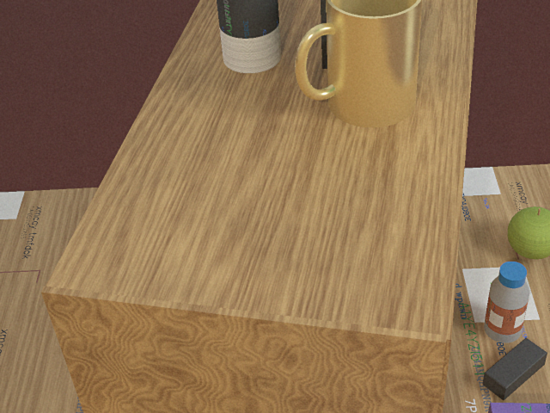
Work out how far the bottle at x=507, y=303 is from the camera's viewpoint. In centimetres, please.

I'd say 98 centimeters.

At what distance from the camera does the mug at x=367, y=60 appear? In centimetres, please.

Close to 74 centimeters.

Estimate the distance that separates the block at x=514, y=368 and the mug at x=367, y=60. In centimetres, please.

It comes to 43 centimeters.

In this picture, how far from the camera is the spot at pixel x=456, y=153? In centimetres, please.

Depth: 76 centimeters.

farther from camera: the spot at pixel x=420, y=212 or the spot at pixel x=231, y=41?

The spot at pixel x=231, y=41 is the more distant one.

